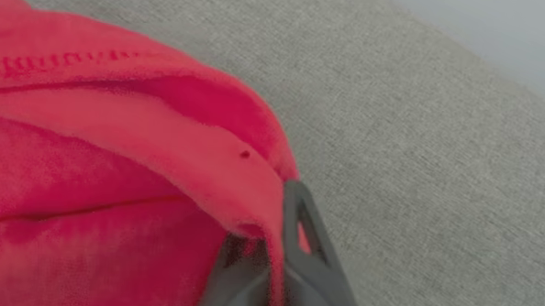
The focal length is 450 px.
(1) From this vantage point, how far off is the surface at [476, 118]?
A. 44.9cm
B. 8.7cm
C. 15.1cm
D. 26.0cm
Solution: D
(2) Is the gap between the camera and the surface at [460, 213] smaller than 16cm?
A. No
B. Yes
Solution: A
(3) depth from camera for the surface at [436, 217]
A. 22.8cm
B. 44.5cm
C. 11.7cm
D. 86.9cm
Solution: A
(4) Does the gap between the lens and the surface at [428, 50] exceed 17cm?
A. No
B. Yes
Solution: B
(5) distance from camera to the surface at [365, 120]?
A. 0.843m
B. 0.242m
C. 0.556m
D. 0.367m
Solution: B
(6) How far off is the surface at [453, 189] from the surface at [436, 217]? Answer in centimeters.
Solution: 2.0cm.
